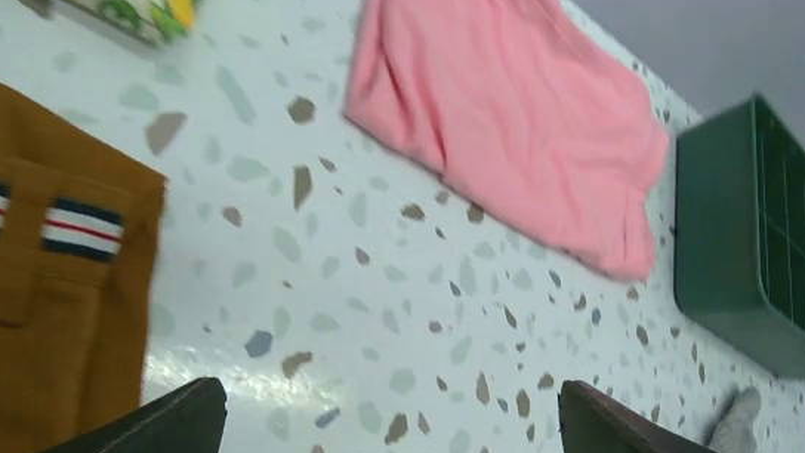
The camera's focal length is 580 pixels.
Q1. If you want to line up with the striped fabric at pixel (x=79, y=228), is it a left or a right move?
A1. Left

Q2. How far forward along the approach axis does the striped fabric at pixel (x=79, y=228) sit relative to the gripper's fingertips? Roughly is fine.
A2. Around 7 centimetres

